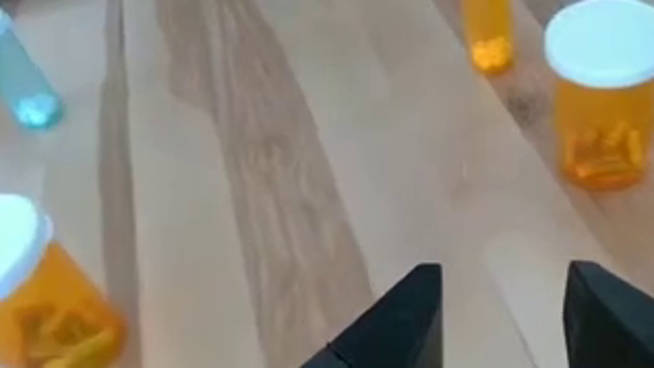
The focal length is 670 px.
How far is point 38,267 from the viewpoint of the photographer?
0.755ft

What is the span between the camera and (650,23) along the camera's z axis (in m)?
0.224

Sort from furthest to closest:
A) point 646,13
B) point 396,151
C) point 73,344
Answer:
point 396,151
point 73,344
point 646,13

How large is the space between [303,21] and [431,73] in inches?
3.88

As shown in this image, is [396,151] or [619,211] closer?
[619,211]

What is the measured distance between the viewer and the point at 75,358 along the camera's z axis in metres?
0.260

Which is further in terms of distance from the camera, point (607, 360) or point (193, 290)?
point (193, 290)

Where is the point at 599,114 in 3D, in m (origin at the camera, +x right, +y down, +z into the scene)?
(0.100, -0.025, 0.233)

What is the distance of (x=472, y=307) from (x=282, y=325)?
0.072 meters

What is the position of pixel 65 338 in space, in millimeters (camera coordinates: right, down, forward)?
(-89, 54, 252)

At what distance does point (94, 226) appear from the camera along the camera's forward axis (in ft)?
1.066

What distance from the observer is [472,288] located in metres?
0.248

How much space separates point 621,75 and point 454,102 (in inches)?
4.46

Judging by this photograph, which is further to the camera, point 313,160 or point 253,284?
point 313,160

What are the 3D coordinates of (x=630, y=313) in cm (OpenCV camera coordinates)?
(3.8, 1.6, 7.8)

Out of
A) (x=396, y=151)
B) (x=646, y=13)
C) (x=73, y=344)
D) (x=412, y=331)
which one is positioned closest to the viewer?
(x=412, y=331)

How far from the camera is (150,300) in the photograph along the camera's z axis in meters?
0.287

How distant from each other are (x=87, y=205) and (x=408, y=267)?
16.2 cm

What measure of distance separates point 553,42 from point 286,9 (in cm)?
21.7

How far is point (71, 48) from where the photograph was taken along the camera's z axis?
1.445 feet

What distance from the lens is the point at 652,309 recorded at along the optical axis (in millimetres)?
80

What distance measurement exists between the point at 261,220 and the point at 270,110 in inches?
2.90

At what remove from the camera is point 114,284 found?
29.7 centimetres
